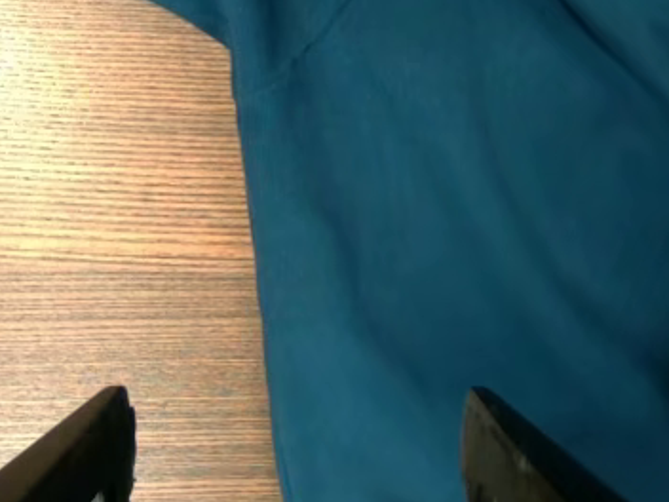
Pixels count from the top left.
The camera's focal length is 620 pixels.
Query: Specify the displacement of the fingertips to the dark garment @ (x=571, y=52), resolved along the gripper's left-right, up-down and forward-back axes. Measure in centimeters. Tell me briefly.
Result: The fingertips need to go 9.6cm to the right, 2.2cm up and 15.1cm forward.
